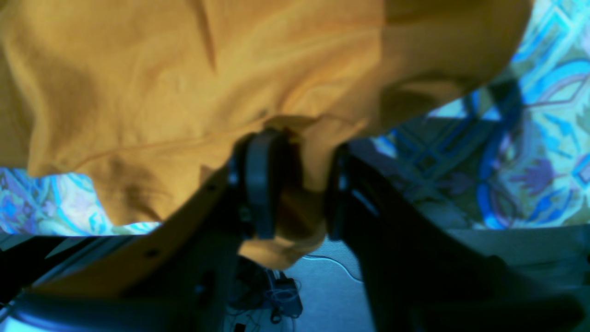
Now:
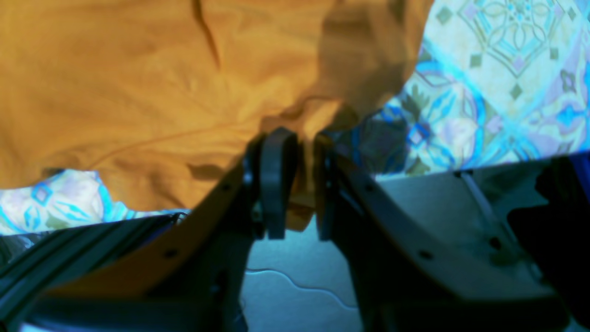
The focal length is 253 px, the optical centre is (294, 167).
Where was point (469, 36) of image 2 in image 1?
out of view
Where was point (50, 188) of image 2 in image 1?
hidden
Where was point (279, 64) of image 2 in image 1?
[379, 58]
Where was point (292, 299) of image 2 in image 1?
[348, 289]
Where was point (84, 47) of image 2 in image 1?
[131, 42]
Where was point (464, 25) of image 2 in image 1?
out of view
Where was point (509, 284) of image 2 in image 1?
on the gripper
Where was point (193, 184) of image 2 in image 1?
hidden
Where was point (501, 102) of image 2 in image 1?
out of view
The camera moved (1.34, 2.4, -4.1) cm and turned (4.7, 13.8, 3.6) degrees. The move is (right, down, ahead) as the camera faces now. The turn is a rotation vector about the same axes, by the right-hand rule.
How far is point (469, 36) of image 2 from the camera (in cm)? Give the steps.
Same point in image 1: out of view, so can't triangulate
Estimated depth ≈ 15.0 cm
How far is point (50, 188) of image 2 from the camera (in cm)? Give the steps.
Same point in image 1: hidden, so can't triangulate
Estimated depth ≈ 16.2 cm
